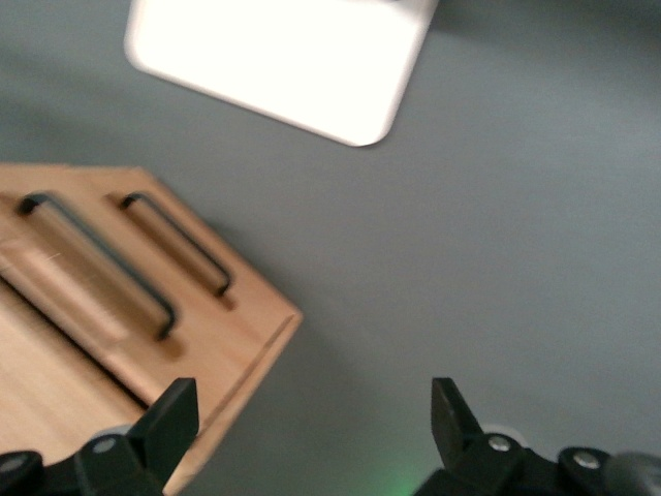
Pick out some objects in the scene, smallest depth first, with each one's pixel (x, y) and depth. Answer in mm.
1. wooden drawer box: [113, 290], 352 mm
2. white rectangular board: [340, 70], 528 mm

